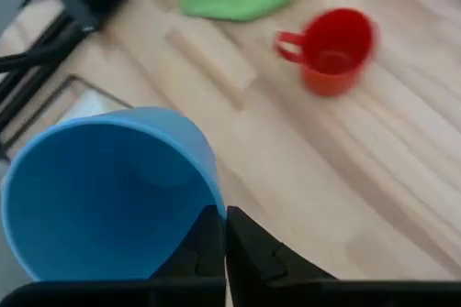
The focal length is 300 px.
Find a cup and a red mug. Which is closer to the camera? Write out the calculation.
Cup: at (111, 182), depth ≈ 17.2 cm
Red mug: at (335, 42), depth ≈ 40.7 cm
Depths: 17.2 < 40.7
Answer: cup
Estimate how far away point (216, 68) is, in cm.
50.1
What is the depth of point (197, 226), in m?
0.086
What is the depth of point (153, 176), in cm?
19.4
